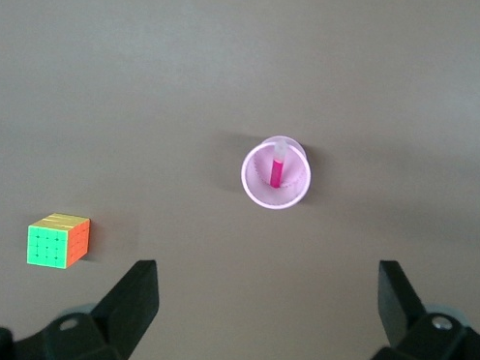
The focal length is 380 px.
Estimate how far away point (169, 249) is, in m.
0.607
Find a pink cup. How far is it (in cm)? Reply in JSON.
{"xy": [271, 195], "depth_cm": 53.6}
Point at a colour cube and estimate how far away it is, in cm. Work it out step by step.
Pixel: (58, 239)
Edges: (55, 267), (60, 213)
Size in pixels = √((60 − 55)² + (267 − 213)²) = 54 px
Physical size ≈ 8.4 cm
Distance = focal length × physical size ÷ size in pixels = 380 × 8.4 ÷ 54 = 59.1 cm
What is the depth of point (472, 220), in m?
0.590
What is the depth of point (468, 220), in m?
0.590
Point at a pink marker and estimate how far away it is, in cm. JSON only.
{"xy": [282, 145], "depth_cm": 47.5}
